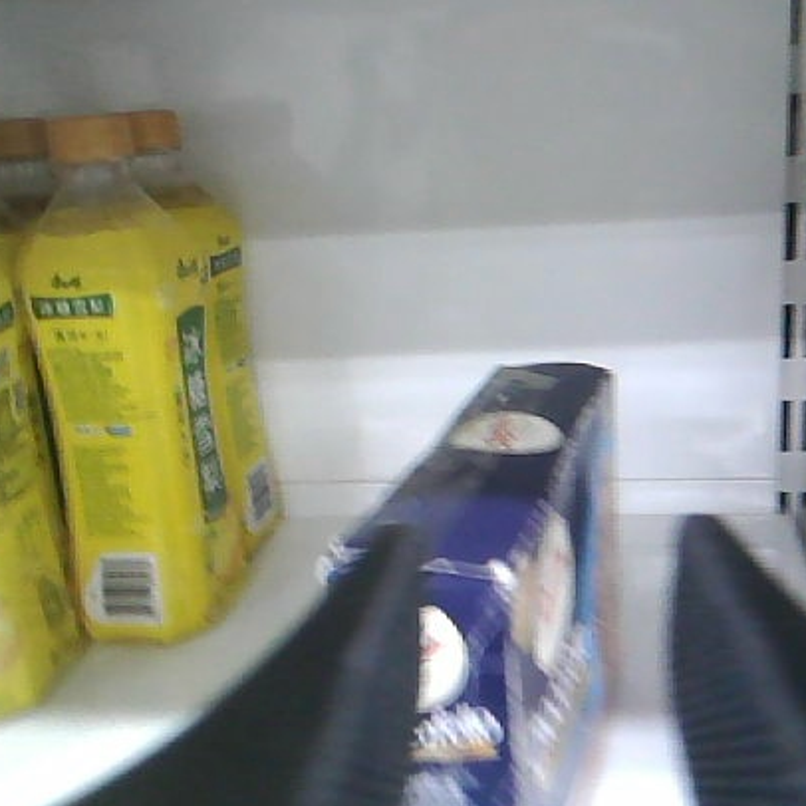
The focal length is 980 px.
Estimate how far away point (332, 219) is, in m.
0.486
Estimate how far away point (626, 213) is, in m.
0.471
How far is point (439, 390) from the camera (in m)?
0.506
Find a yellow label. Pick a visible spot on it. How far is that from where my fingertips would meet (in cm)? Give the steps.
Where the fingertips would meet: at (543, 595), depth ≈ 12.0 cm
Yellow label: at (114, 288), depth ≈ 37.2 cm
Ahead = object depth − fingertip depth = 37.2 − 12.0 = 25.2 cm
Right of the fingertips ≈ -16.1 cm
Down from the fingertips ≈ -5.3 cm
Distance = √(ahead² + right² + down²) = √(25.2² + (-16.1)² + (-5.3)²) = 30.4 cm
